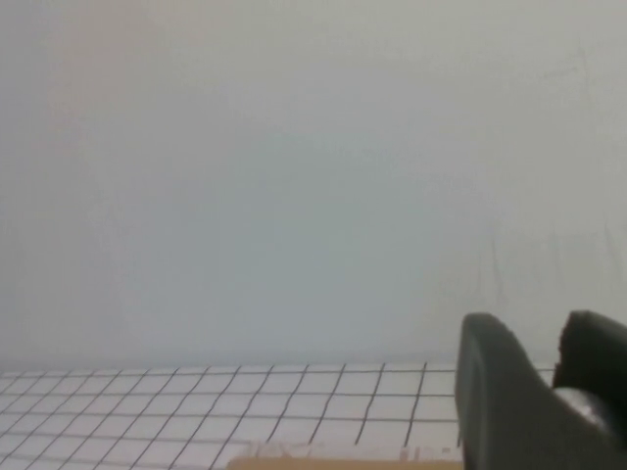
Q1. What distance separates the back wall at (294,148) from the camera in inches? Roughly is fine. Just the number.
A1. 25

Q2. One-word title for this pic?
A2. Tiles

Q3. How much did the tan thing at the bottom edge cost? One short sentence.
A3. I can't tell its price from a photo.

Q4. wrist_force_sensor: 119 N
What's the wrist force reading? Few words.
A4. 119 N

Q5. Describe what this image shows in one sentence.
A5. A plain pale wall rises behind a white tiled surface with dark grout lines, with a tan object at the bottom edge and dark gripper fingers at the lower right.

